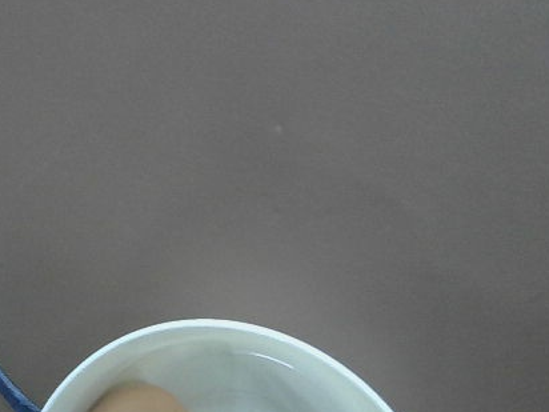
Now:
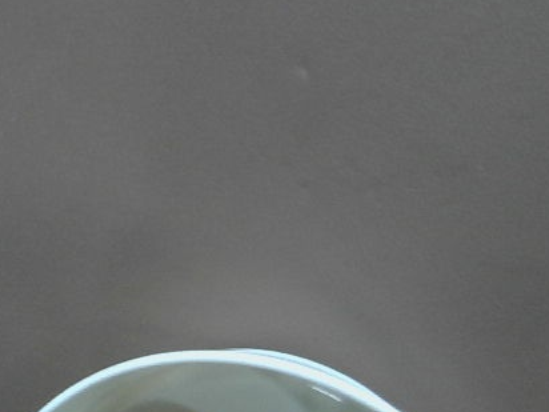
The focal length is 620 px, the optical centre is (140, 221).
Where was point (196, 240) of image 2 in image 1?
[195, 250]
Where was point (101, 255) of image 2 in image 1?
[121, 260]
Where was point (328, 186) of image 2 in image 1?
[294, 211]
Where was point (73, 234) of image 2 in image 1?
[99, 243]
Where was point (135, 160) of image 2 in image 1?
[150, 188]
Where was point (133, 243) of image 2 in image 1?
[146, 251]
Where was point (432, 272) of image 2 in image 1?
[368, 276]
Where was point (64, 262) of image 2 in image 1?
[91, 265]
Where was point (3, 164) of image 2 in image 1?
[45, 188]
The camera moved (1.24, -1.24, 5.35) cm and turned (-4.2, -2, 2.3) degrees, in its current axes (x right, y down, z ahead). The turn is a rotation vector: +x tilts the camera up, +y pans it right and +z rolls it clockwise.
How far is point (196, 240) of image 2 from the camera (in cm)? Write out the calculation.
Same point in image 1: (195, 250)
Lens distortion: small
Corrected for the turn = (195, 250) rotated by (4.2, 2, -2.3) degrees = (217, 202)
Disparity in y = 202 - 240 = -38 px
Pixels from centre = 202 - 221 = -19 px
Depth = (focal length · move down - pixels from centre · move ahead) / disparity = (620 · (-1.24) - (-19) · 5.35) / (-38) = (-768.8 - (-101.65)) / (-38) = -667.15 / (-38) = 17.6 cm
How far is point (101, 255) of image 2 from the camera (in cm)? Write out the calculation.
Same point in image 1: (121, 260)
Lens distortion: small
Corrected for the turn = (121, 260) rotated by (4.2, 2, -2.3) degrees = (143, 215)
Disparity in x = 143 - 101 = 42 px
Pixels from centre = 143 - 140 = 3 px
Depth = (focal length · move right - pixels from centre · move ahead) / disparity = (620 · 1.24 - 3 · 5.35) / 42 = (768.8 - 16.05) / 42 = 752.75 / 42 = 17.9 cm
